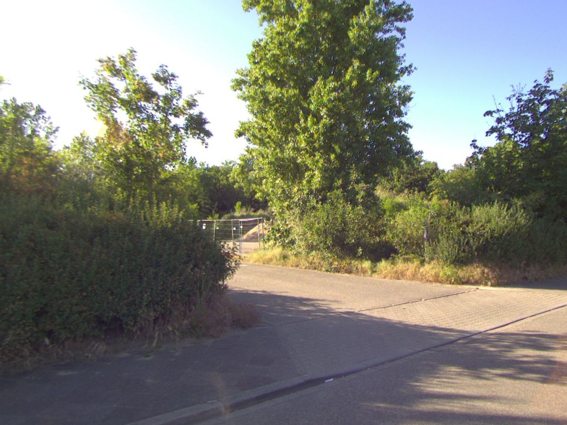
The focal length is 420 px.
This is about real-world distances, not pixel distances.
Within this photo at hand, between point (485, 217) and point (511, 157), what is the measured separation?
273 centimetres

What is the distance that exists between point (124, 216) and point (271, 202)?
14.0 metres

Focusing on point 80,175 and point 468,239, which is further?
point 468,239

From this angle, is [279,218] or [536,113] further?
[279,218]

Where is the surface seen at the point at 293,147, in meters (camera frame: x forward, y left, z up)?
(16.83, -0.39, 2.48)

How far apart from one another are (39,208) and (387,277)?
9.63 meters

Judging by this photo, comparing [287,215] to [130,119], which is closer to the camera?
[130,119]

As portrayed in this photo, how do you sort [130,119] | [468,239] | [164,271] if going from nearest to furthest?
1. [164,271]
2. [130,119]
3. [468,239]

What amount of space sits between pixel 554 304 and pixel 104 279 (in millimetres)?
8725

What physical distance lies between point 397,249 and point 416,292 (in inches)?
227

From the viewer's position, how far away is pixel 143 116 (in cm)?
687

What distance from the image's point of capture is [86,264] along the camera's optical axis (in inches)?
201

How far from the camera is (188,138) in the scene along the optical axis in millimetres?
7157

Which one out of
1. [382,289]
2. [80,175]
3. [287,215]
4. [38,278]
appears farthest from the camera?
[287,215]

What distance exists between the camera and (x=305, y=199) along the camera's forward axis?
1666cm

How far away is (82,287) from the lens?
16.9ft

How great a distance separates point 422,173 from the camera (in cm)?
6237

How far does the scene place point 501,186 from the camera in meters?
14.4

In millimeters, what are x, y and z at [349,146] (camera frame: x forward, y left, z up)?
(15674, -2447, 2358)

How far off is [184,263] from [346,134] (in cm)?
1151

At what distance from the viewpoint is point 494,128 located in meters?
15.0

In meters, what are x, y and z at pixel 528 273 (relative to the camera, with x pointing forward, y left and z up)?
(12.23, -7.11, -1.70)

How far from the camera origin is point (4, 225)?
4.73 metres
